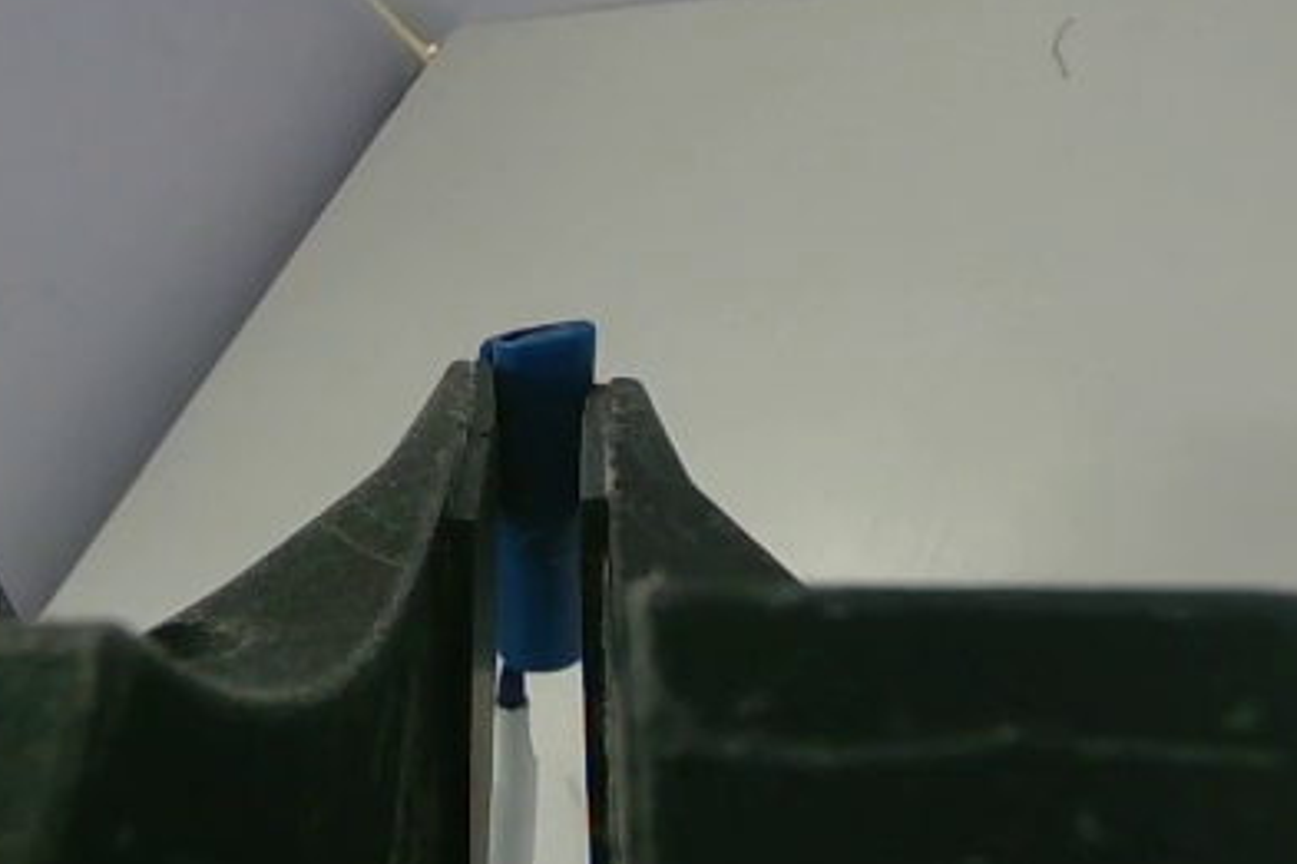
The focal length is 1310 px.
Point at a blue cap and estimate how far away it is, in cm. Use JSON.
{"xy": [537, 365], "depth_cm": 14.3}
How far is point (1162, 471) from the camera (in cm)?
41.3
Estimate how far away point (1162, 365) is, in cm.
43.7
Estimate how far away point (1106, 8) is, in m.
0.560
